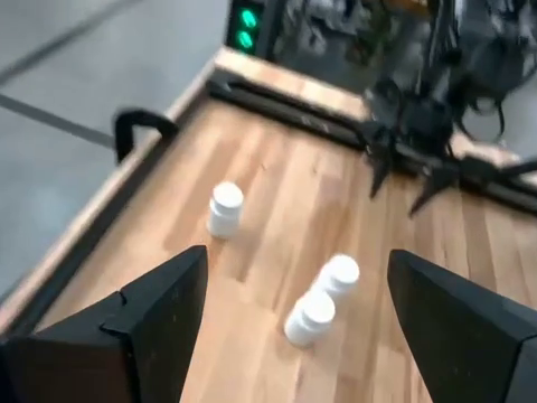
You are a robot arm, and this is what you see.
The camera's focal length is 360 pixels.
How much more must the gripper move forward for its fingers to be level with the white bottle at (227,196)? [m] Answer: 0.328
Sideways, where's the white bottle at (227,196) compared to the fingertips? [m] Use signs: + is right. Answer: -0.065
